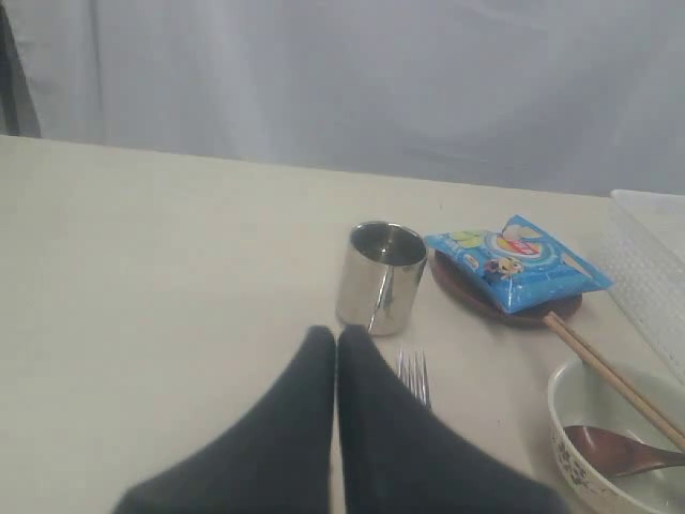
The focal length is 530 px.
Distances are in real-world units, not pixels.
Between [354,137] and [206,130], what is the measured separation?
30.3 cm

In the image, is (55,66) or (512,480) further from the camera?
(55,66)

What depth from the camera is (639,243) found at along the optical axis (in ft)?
1.771

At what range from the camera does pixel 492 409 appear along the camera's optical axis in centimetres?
41.7

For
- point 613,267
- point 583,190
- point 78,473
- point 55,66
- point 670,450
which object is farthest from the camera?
point 583,190

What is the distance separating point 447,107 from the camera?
108.8 centimetres

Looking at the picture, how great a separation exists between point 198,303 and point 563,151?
3.142 ft

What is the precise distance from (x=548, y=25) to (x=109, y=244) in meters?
0.887

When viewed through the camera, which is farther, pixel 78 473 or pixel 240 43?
pixel 240 43

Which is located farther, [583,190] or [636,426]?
[583,190]

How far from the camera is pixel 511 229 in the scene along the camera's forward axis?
1.893 ft

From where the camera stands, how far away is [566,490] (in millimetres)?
364

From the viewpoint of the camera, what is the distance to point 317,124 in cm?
107.9

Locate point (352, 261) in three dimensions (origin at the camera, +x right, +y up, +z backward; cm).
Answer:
(1.0, -2.3, -43.6)

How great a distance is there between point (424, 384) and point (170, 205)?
1.158 feet

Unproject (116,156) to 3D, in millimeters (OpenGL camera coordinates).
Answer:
(-289, 99, -683)

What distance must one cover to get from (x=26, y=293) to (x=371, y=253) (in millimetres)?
296

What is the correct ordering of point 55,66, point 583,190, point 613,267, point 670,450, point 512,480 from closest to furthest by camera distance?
point 512,480 → point 670,450 → point 613,267 → point 55,66 → point 583,190

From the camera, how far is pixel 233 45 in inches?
38.37

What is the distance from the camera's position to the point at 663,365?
496 mm

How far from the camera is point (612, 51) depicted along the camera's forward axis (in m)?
1.042

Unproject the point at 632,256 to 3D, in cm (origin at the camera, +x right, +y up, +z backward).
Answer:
(30.1, -2.4, -55.0)
